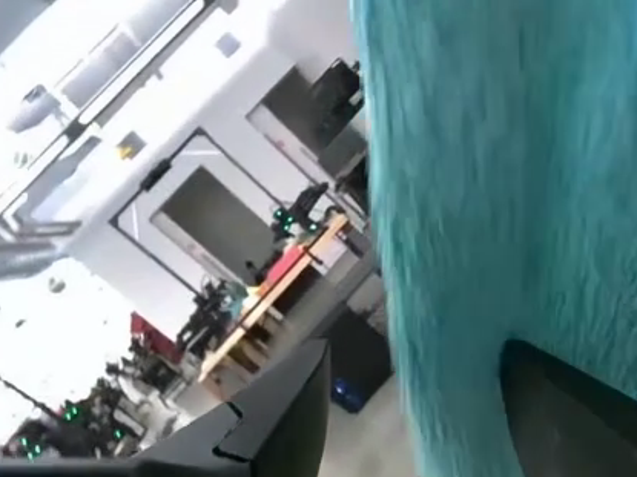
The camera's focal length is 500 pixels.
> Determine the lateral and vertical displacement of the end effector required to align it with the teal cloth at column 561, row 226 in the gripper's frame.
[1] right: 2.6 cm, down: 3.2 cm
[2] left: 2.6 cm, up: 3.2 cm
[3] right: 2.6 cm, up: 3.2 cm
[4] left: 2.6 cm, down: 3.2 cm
3
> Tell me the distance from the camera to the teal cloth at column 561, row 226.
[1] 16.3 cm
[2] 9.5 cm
2
